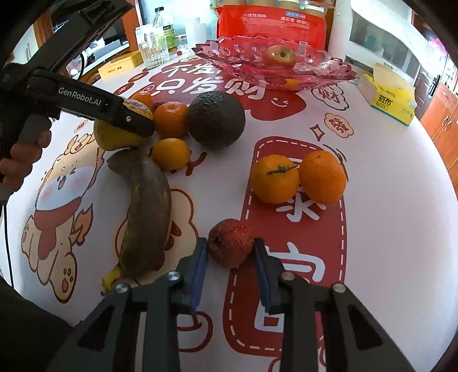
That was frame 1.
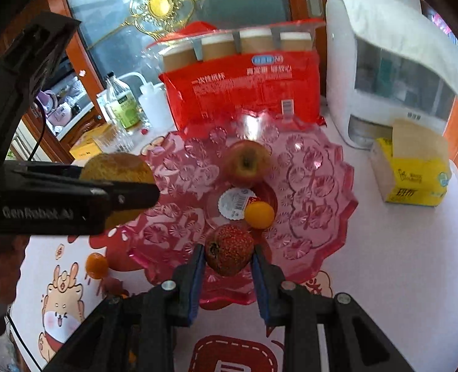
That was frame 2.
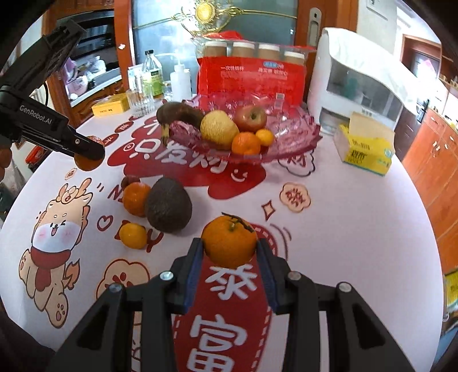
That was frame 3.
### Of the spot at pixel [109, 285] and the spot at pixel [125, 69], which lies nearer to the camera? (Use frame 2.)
The spot at pixel [109, 285] is nearer.

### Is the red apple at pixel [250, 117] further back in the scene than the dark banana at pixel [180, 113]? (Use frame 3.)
yes

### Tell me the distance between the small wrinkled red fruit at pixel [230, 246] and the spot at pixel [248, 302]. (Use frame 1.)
My estimate is 0.047 m.

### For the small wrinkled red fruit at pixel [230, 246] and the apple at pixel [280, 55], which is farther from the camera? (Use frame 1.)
Looks like the apple.

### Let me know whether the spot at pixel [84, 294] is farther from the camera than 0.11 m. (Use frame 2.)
yes

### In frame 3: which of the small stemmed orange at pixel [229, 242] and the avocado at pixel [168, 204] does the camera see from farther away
I'd go with the avocado.

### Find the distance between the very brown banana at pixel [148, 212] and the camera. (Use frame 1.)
Looks like 0.115 m.

